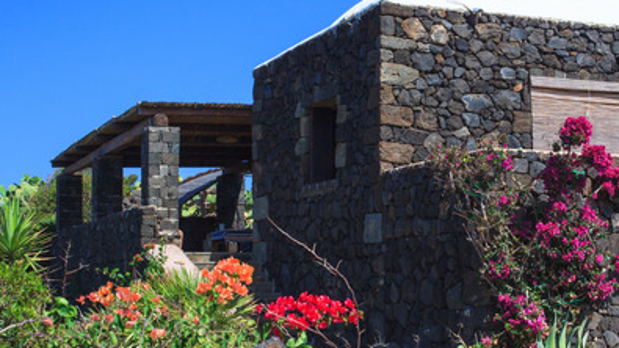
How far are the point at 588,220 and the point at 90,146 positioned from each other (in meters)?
12.4

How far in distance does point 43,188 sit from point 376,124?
21120 mm

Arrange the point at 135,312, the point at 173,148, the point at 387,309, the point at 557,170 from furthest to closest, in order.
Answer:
the point at 173,148, the point at 387,309, the point at 557,170, the point at 135,312

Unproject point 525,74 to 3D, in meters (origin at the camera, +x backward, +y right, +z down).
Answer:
(-10.00, 2.30, -1.07)

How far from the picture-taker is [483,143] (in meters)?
9.35

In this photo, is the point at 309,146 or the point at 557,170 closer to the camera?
the point at 557,170

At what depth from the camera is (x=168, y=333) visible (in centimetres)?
596

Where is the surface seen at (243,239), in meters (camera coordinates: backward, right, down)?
(-16.37, -1.11, 1.12)

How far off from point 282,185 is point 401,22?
3168 millimetres

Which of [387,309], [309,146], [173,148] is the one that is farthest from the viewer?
[173,148]

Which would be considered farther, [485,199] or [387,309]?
[387,309]

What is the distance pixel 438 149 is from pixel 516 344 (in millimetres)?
1929

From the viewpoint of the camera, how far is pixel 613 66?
10273 mm

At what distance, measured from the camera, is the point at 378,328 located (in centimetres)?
931

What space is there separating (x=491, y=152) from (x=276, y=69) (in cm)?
510

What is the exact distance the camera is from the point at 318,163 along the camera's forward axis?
1137 cm

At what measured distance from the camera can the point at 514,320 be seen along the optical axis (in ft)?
24.4

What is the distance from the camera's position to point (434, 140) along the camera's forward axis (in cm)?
970

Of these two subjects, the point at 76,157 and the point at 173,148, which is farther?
the point at 76,157

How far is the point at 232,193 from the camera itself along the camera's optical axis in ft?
71.1

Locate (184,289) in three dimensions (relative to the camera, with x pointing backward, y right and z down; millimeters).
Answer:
(-8040, -1042, 967)

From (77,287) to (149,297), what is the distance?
427 inches

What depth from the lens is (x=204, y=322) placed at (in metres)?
6.30
